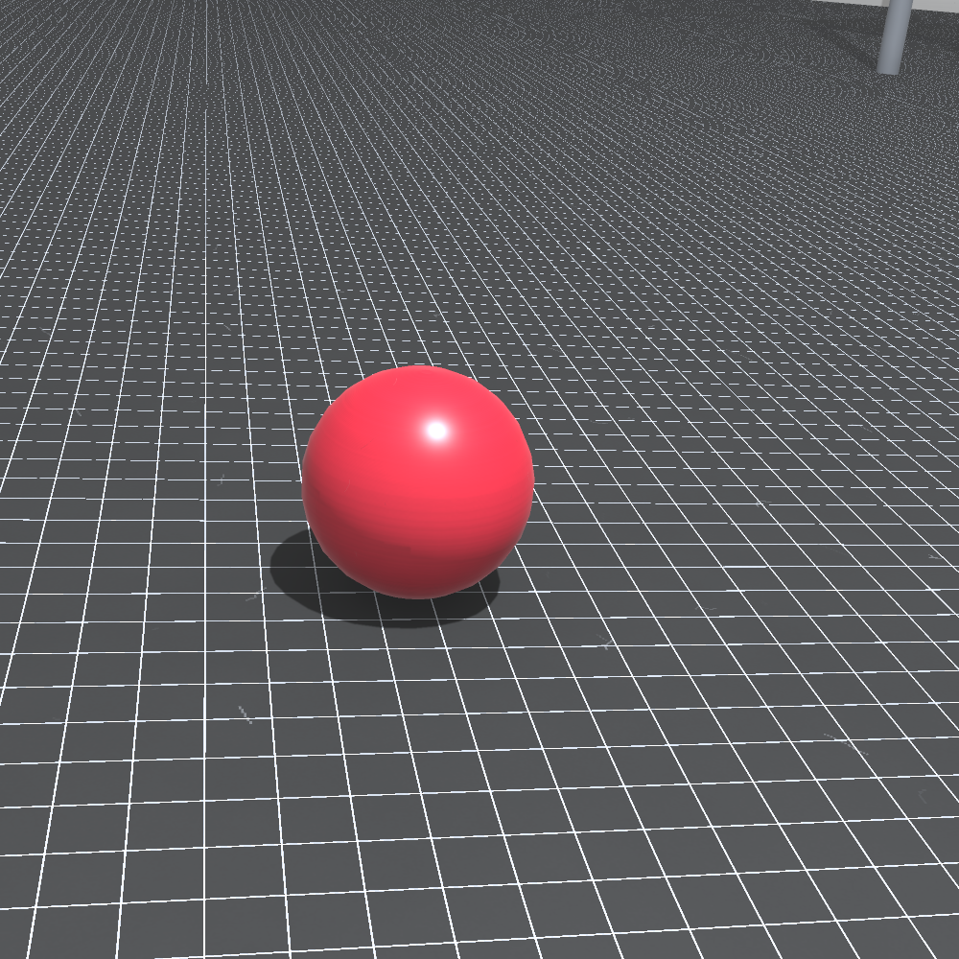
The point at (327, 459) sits 0.314 metres from the camera.
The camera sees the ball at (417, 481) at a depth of 0.305 metres.
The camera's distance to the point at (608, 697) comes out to 0.304 metres.
